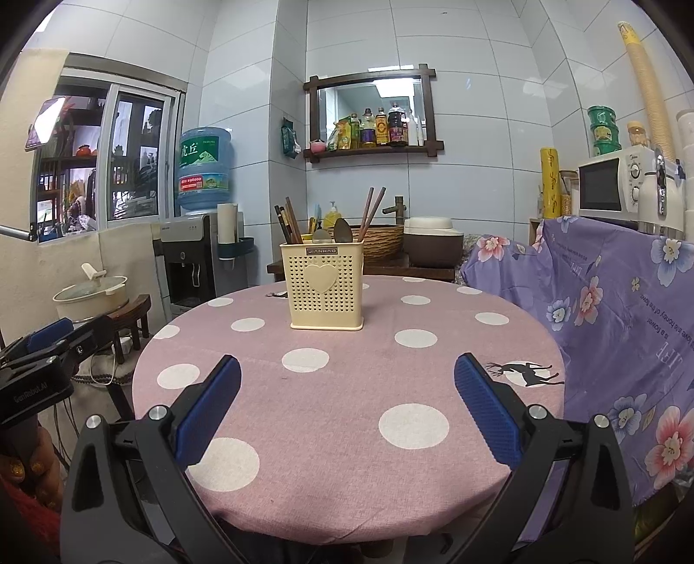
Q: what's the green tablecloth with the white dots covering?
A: it's pink, and it covers the round table
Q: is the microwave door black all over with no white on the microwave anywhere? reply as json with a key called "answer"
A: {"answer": "no"}
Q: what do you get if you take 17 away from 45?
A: 28
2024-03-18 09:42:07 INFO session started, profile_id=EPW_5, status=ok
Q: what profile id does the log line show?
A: EPW_5
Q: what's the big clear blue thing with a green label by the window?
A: it's a large water bottle sitting on a dispenser.
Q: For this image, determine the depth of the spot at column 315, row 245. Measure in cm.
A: Around 43.6cm.
